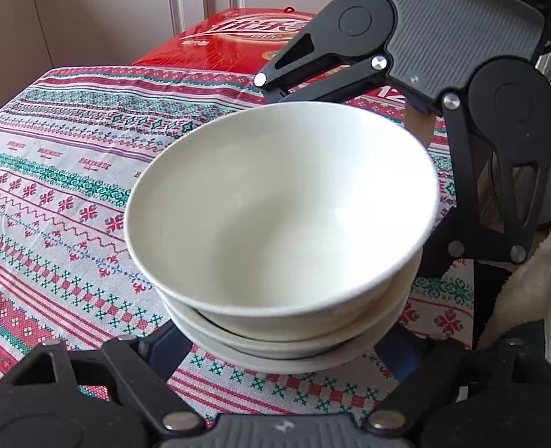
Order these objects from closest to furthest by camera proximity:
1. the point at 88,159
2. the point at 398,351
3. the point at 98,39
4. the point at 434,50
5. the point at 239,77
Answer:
the point at 398,351
the point at 434,50
the point at 88,159
the point at 239,77
the point at 98,39

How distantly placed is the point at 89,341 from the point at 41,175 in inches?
7.22

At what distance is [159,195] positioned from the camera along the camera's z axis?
0.133 meters

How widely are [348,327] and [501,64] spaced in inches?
4.93

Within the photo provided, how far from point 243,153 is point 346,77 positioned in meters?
0.062

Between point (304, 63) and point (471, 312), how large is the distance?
0.174 meters

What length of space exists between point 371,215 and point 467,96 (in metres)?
0.069

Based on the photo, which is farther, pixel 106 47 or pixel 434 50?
pixel 106 47

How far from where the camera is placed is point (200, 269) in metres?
0.134

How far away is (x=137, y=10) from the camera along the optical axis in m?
0.752

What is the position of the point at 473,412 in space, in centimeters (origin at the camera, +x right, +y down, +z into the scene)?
(4.0, 3.8, 5.5)

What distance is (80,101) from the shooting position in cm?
35.8

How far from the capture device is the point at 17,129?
0.330 metres

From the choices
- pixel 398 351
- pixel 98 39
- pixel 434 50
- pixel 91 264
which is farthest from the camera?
pixel 98 39

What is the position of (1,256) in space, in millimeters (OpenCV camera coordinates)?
(-215, 23, 210)

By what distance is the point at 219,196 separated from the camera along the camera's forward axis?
0.153 m

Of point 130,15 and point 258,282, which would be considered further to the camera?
point 130,15

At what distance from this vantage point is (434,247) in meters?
0.140

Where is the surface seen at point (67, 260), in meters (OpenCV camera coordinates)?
(-0.143, 0.024, 0.210)

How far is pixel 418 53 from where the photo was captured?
137 mm

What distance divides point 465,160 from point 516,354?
8.2cm

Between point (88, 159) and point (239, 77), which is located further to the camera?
point (239, 77)

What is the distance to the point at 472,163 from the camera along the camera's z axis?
128 millimetres
